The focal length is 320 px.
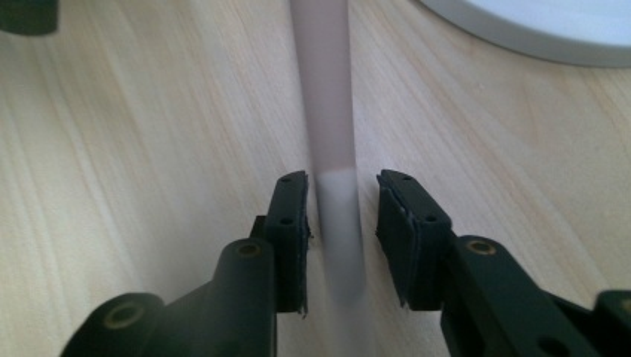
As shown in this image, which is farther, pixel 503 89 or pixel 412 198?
pixel 503 89

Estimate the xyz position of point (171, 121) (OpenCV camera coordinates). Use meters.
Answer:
(-0.057, -0.023, 0.128)

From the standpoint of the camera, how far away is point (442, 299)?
0.241 feet

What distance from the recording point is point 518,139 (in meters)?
0.118

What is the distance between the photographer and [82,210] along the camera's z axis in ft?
0.406

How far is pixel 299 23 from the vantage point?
0.132 meters

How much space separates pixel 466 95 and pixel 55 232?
6.50 inches

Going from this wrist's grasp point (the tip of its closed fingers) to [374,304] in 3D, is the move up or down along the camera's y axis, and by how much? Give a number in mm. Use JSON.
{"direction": "down", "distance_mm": 37}

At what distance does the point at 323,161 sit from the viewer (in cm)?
12.0

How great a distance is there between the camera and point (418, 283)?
75 mm

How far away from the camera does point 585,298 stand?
4.22 inches

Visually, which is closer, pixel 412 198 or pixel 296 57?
pixel 412 198

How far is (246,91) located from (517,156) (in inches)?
4.13

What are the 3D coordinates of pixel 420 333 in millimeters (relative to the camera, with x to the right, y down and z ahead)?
(36, 53, 109)

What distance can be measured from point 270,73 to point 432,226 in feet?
0.295

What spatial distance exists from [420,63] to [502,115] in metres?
0.036

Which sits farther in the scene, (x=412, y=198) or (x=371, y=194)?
(x=371, y=194)

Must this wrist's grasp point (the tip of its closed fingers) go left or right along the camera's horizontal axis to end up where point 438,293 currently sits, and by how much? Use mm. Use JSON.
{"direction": "right", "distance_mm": 20}

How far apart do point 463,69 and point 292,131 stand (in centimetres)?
7.0

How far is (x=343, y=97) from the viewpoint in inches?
4.94

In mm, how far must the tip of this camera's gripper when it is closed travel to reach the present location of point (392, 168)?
23

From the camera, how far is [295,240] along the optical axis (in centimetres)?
7.3

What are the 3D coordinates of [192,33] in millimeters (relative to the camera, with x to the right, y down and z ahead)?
(-51, -61, 135)

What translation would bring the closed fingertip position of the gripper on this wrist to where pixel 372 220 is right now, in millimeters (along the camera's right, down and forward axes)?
(12, 9, 4)
